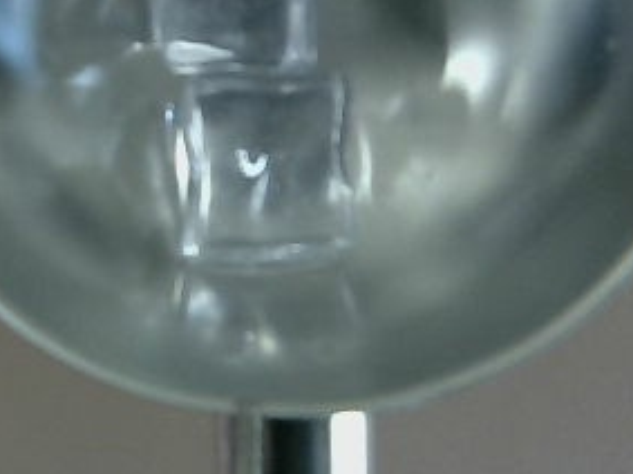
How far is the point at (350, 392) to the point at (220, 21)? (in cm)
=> ~4.0cm
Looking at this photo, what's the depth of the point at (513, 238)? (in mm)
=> Close to 112mm.
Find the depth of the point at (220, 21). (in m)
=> It's roughly 0.106m from the lens.
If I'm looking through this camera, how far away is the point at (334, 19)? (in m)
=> Depth: 0.111m.
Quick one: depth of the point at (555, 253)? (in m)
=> Around 0.112m.
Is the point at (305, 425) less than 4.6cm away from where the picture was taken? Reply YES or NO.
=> NO
